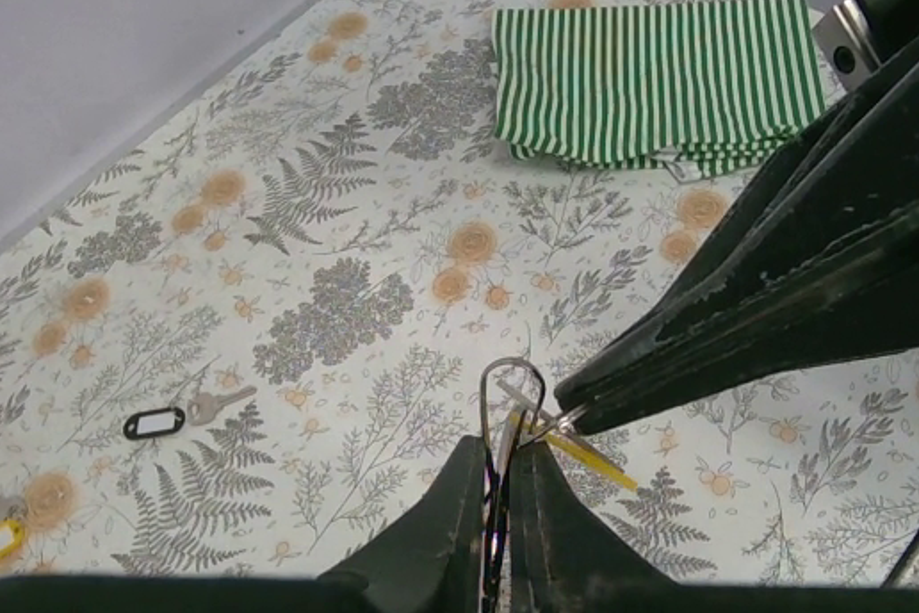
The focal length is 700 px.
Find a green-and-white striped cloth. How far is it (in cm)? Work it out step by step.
Position in the image: (706, 82)
Edges: (497, 98), (819, 82)
Apparent size = sqrt((819 - 497)^2 + (98 - 82)^2) = 322 px
Real size ≈ 26.3 cm
Distance from the camera = focal length * real size / apparent size = 700 * 26.3 / 322 = 57.2 cm
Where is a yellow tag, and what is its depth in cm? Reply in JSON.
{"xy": [0, 539], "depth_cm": 48.4}
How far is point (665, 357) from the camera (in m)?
0.120
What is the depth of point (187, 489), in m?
0.489
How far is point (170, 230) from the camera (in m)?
0.595
